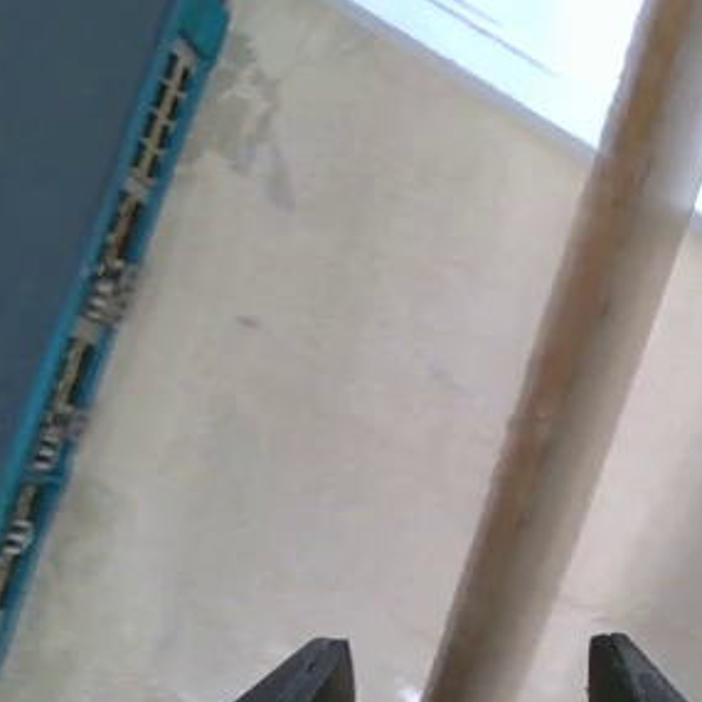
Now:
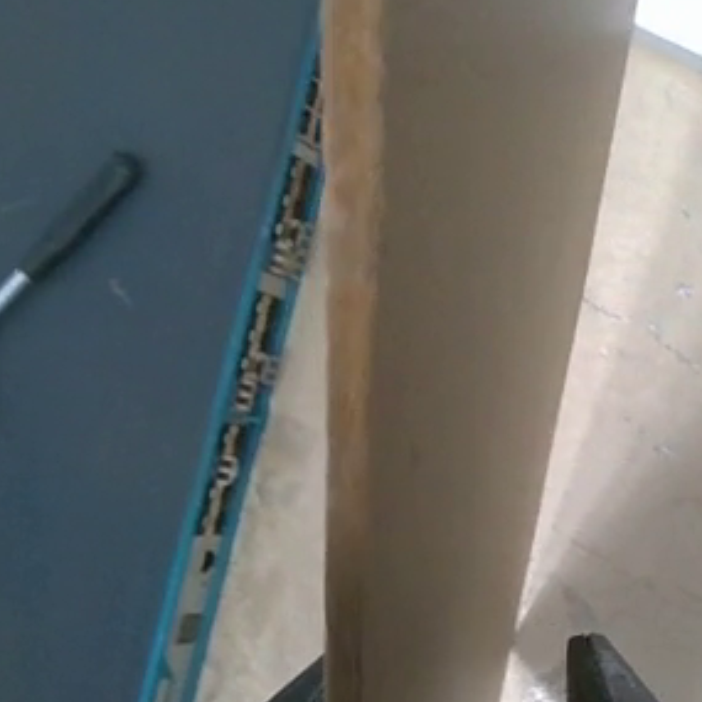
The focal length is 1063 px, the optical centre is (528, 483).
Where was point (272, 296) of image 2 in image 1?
[86, 343]
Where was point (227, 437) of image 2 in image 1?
[22, 497]
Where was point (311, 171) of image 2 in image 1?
[141, 208]
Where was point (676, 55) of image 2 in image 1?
[546, 134]
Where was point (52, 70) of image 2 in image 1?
out of view
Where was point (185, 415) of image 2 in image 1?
out of view
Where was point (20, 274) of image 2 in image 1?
out of view
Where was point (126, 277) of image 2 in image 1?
out of view
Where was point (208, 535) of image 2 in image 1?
out of view
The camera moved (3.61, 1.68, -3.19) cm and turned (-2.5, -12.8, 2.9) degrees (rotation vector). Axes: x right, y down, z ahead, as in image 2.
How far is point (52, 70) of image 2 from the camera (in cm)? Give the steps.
Match in image 1: out of view, so can't triangulate
Estimated depth ≈ 54.4 cm
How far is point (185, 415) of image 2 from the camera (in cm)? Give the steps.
Match in image 1: out of view, so can't triangulate
Estimated depth ≈ 51.3 cm
